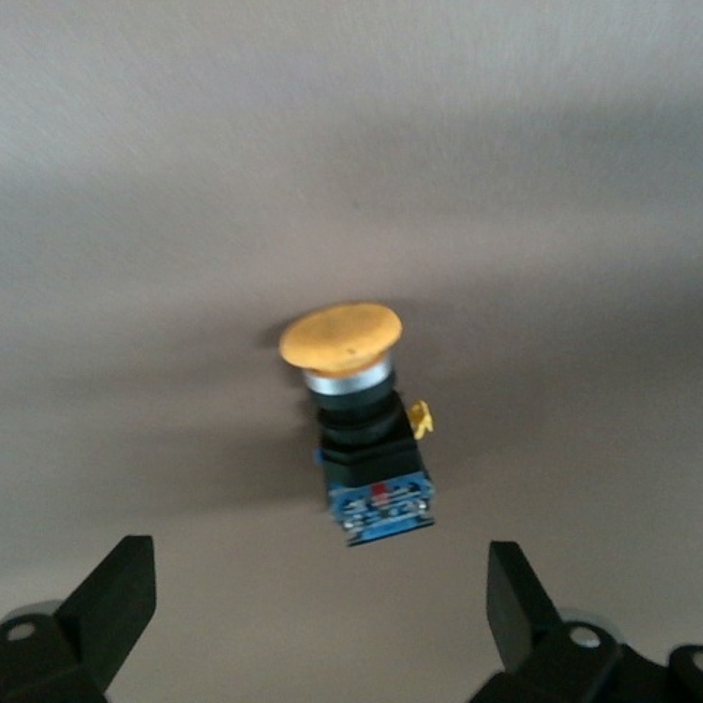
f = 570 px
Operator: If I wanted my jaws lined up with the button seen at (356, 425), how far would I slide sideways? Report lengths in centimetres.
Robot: right by 1.0
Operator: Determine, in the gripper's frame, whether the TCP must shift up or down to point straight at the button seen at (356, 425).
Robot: up
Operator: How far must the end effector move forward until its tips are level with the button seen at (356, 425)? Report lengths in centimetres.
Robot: 1.8
